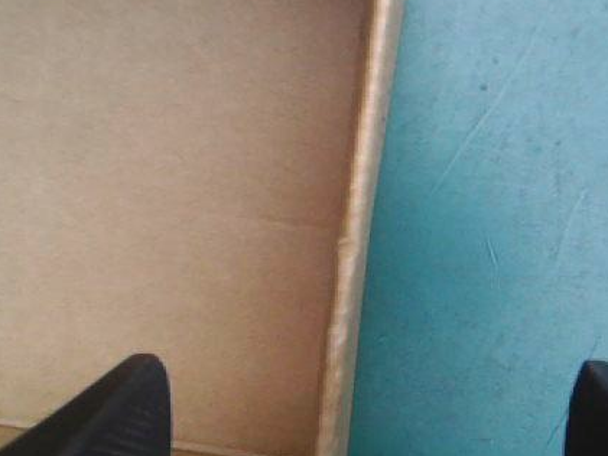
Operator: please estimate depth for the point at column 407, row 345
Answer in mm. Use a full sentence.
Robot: The point at column 407, row 345 is at a depth of 244 mm.
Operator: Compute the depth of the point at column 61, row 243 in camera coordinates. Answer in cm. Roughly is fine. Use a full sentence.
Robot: Seen from the camera, the point at column 61, row 243 lies at a depth of 25 cm.
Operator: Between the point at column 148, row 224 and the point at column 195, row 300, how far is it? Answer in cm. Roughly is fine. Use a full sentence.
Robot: The distance of the point at column 195, row 300 from the point at column 148, row 224 is about 3 cm.
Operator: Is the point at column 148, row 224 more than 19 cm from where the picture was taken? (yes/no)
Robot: Yes
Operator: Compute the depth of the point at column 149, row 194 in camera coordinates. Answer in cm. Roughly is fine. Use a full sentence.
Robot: From where the picture was taken, the point at column 149, row 194 is about 25 cm away.
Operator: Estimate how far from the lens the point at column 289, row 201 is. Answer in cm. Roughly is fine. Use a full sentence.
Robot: In this image, the depth of the point at column 289, row 201 is roughly 24 cm.
